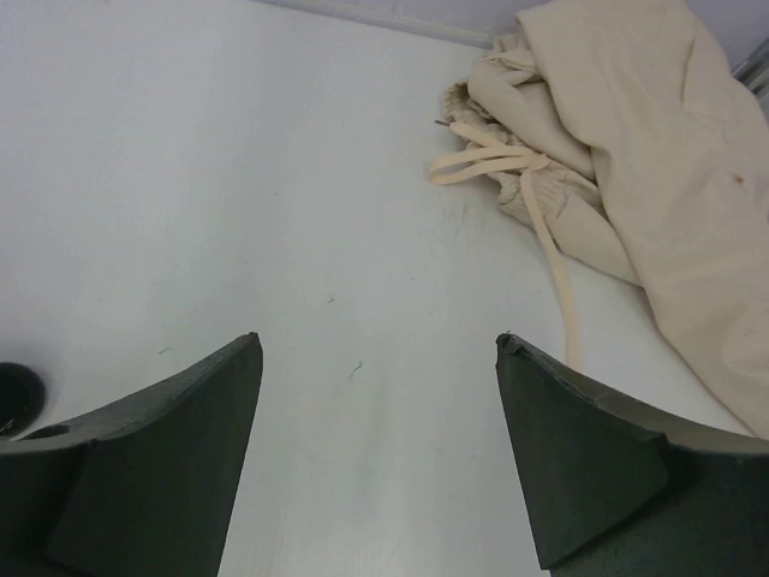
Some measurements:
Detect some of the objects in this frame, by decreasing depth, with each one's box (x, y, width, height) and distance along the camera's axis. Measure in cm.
- beige cloth: [461, 0, 308, 438], 41.6 cm
- black round object: [0, 363, 46, 75], 28.3 cm

